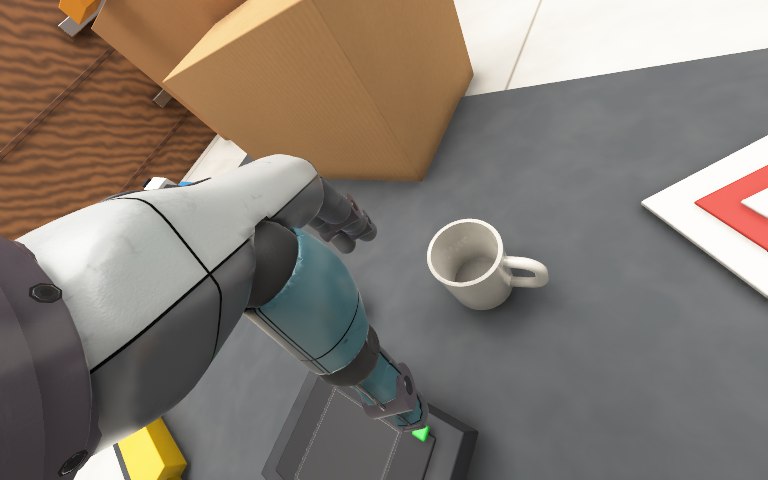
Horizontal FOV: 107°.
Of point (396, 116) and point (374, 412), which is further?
point (396, 116)

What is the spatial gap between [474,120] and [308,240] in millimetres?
489

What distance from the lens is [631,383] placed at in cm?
24.8

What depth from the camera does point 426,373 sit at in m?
0.334

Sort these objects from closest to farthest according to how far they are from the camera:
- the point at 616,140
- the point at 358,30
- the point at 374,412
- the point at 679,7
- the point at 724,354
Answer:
the point at 374,412 < the point at 724,354 < the point at 358,30 < the point at 616,140 < the point at 679,7

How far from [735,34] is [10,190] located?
1661 mm

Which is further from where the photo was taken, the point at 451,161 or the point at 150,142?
the point at 150,142

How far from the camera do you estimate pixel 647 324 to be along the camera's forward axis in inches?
10.28

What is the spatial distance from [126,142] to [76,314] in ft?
4.564

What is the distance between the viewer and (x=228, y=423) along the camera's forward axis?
1.446 ft

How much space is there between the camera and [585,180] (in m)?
0.354

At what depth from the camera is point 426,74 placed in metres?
0.452

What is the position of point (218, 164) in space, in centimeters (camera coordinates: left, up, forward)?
(62.2, 28.4, 107.6)

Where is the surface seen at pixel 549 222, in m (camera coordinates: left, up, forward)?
(-0.203, 0.021, 0.350)

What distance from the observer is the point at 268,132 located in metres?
0.565

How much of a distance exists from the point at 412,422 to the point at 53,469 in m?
0.146

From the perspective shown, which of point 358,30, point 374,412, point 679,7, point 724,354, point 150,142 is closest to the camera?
point 374,412

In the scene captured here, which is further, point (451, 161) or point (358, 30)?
point (451, 161)

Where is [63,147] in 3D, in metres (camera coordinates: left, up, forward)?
(1.049, 0.303, 0.936)

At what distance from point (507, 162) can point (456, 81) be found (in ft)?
0.700

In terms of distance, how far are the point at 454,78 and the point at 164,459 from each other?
77.2 centimetres

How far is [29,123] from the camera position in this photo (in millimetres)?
874

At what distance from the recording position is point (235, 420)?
43.7 centimetres
